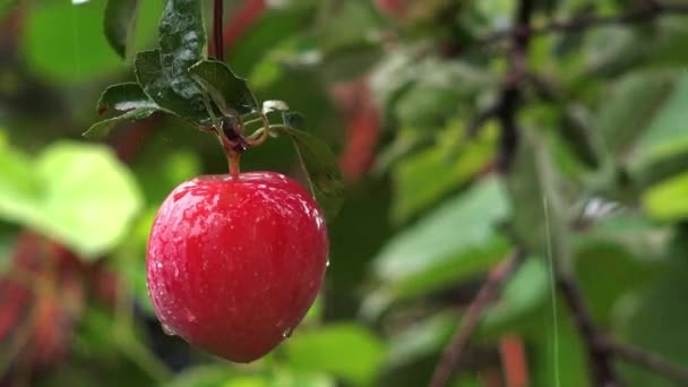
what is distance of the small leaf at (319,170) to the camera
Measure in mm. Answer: 612 millimeters.
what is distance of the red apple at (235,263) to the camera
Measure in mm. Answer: 591 millimeters.
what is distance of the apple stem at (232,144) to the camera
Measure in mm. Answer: 599 millimeters.
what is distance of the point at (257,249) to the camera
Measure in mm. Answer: 593 millimeters.
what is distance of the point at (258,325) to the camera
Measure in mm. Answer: 592 millimeters.
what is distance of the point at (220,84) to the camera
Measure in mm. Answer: 563 millimeters.
